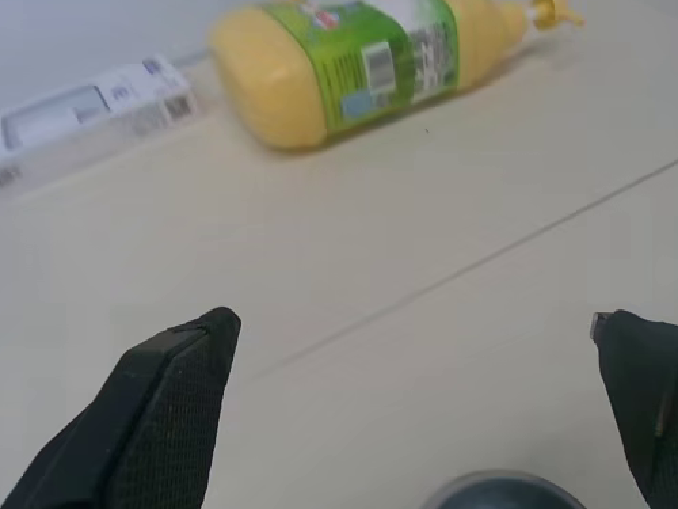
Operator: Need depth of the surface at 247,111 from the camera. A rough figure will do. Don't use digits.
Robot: three hundred seventy-seven millimetres
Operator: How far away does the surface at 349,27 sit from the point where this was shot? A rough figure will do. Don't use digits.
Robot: three hundred sixty-five millimetres
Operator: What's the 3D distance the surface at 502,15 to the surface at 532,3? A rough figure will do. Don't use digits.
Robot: forty-five millimetres
